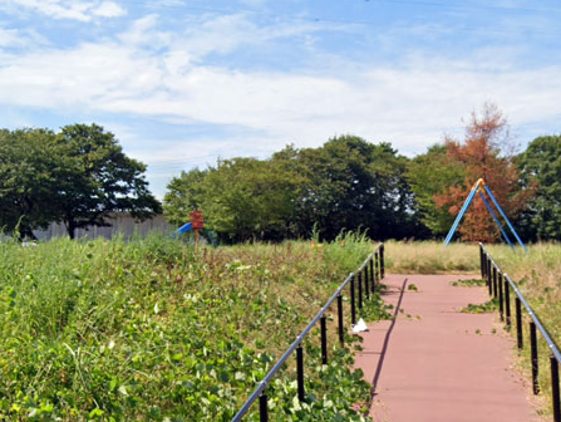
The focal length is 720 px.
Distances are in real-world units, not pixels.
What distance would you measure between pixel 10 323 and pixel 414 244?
1923 centimetres

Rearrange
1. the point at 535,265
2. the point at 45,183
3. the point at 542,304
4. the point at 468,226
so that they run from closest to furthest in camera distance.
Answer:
the point at 542,304, the point at 535,265, the point at 468,226, the point at 45,183

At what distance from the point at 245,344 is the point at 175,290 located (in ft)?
5.60

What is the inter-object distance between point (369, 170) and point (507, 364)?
43768mm

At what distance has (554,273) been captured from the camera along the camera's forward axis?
507 inches

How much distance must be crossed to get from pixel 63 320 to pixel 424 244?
61.4 feet

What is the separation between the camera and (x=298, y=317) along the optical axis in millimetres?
9933

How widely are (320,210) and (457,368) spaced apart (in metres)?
41.7

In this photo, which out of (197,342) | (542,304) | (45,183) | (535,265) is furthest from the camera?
(45,183)

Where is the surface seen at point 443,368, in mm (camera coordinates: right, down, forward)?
(1906, 1834, 8496)

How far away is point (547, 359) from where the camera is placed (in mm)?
8171

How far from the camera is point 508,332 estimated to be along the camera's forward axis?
10280mm

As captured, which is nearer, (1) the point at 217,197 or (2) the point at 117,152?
(1) the point at 217,197

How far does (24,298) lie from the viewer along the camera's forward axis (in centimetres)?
787

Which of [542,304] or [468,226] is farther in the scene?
[468,226]

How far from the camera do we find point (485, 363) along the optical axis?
28.5 feet

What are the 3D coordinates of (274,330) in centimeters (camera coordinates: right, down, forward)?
(-7, 146, 894)

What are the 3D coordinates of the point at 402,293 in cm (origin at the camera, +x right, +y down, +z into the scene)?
(244, 164, 1455)

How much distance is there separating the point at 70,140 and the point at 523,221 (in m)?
31.6

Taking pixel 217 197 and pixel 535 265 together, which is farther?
pixel 217 197

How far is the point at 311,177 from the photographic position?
50259 millimetres

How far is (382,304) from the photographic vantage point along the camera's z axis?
1252 centimetres

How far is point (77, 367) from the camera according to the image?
629cm
